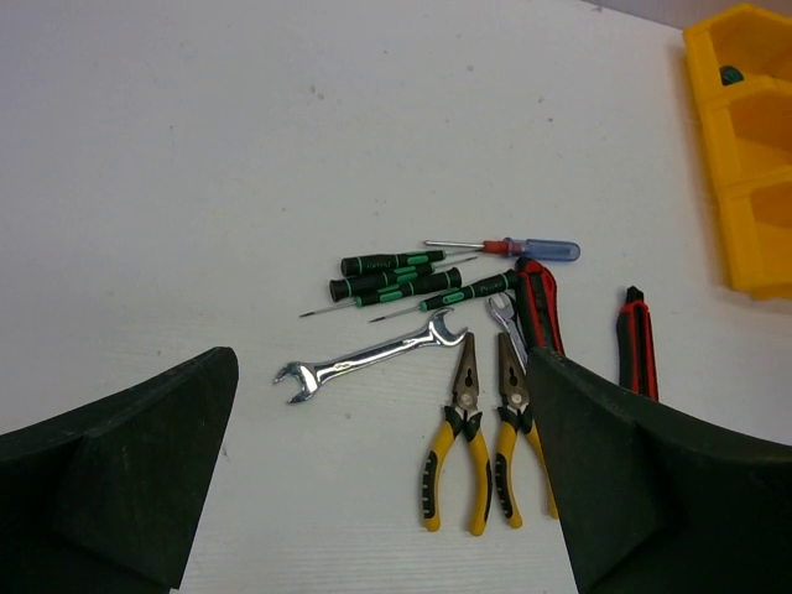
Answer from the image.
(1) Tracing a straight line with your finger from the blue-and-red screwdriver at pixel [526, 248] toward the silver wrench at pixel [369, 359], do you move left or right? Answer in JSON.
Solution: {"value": "left"}
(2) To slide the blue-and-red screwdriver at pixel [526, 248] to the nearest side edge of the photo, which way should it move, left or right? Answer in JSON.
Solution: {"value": "right"}
